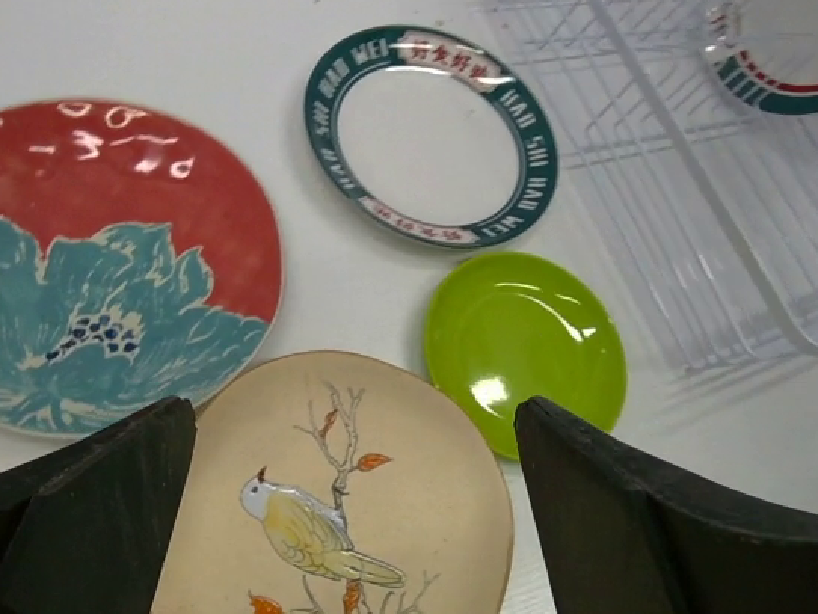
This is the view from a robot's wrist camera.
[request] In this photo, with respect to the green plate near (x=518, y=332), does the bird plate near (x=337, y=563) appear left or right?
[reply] left
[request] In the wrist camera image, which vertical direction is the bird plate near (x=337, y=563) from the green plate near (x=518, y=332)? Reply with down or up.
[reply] down
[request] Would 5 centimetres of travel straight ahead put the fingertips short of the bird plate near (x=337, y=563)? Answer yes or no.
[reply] No.
